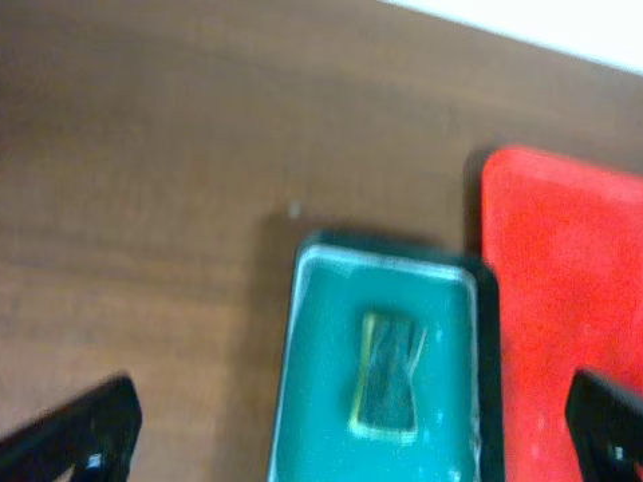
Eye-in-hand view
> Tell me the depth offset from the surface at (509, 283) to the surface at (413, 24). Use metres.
0.119
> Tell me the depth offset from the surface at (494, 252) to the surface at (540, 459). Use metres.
-0.071
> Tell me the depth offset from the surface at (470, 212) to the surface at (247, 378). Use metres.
-0.103
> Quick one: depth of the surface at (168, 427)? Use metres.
0.336
